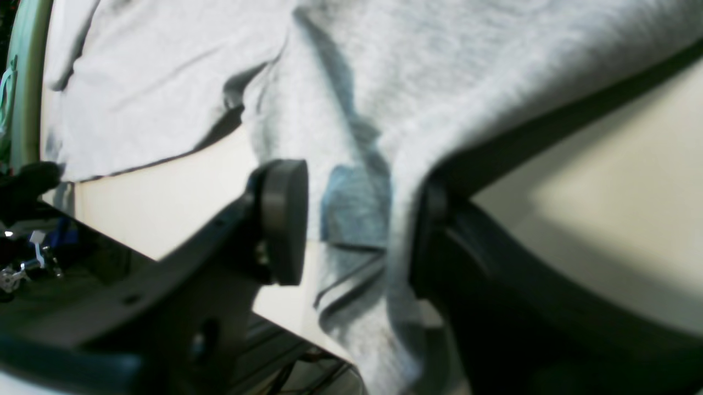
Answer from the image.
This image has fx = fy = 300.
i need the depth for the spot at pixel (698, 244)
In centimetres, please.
8.1 centimeters.

